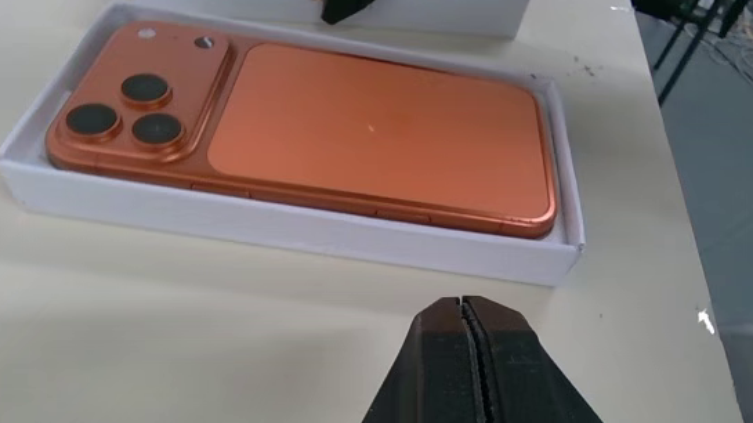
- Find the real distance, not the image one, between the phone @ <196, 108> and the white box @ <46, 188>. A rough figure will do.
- 5 cm.
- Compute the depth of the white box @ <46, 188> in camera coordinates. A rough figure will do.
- 16 cm.
